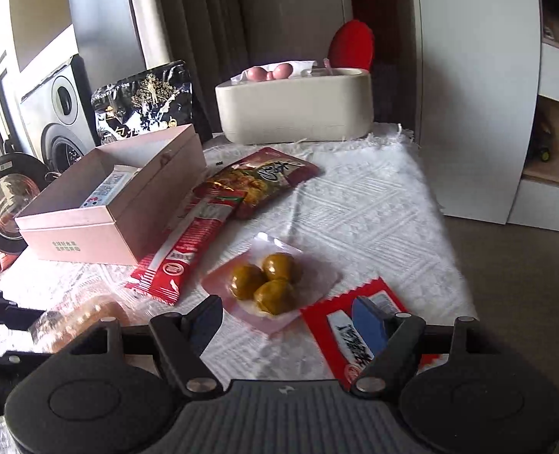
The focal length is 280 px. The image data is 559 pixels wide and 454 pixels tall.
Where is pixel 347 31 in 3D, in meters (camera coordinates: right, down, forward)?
(0.166, -0.490, 0.583)

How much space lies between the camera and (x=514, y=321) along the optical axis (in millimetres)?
625

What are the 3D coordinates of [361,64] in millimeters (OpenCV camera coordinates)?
(187, -377, 566)

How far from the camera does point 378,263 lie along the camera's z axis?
0.208m

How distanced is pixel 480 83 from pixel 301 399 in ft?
3.354

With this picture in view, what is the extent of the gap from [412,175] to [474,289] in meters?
0.703

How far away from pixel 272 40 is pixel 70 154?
85.5 centimetres

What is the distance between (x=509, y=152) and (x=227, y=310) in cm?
106.8

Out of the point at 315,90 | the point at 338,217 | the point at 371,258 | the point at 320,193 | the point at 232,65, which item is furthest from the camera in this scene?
the point at 232,65

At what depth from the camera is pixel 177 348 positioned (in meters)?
0.074

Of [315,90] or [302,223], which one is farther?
[315,90]

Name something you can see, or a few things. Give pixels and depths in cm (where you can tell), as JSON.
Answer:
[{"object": "bun", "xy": [82, 318]}, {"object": "small red packet", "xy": [321, 318], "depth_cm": 17.6}]

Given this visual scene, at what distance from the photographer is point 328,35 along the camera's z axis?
26.20 inches

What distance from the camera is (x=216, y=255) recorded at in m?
0.243

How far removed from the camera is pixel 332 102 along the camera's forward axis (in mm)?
368

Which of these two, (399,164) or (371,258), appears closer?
(371,258)

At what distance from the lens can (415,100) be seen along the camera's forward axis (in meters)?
0.816

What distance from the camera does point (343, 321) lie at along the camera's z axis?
0.172 metres
